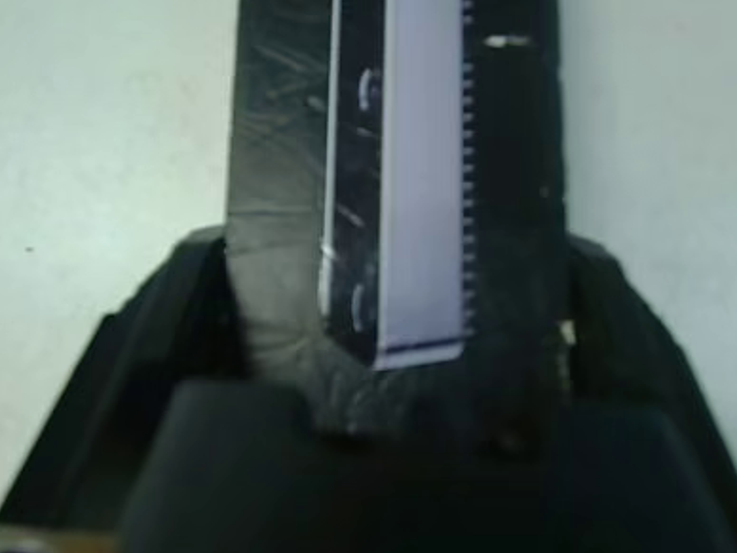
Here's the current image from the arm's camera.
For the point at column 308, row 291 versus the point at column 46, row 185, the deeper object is the point at column 46, row 185.
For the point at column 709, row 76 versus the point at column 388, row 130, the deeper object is the point at column 709, row 76.
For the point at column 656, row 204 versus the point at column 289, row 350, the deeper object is the point at column 656, row 204.
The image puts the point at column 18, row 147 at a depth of 4.4 inches.
